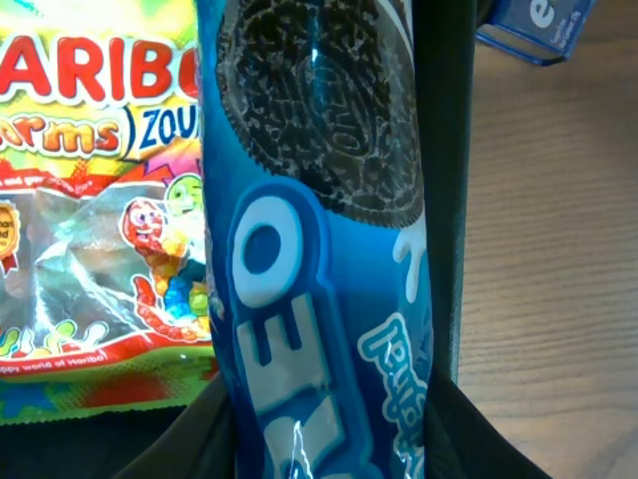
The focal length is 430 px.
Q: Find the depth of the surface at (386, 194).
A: It's 6.5 cm away.
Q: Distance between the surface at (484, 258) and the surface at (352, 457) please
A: ~16.3 cm
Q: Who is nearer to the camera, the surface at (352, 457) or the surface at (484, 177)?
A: The surface at (352, 457), it seems.
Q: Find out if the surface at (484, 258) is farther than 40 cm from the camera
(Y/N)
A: N.
